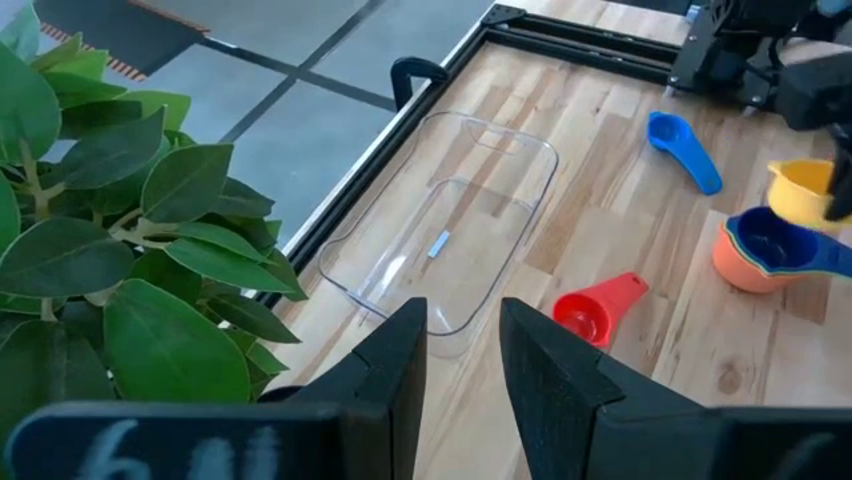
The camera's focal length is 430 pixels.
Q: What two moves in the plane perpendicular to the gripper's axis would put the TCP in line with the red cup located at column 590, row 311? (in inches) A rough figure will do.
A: Right 6 inches and down 7 inches
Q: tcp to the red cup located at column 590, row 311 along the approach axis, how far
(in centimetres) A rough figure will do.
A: About 31 centimetres
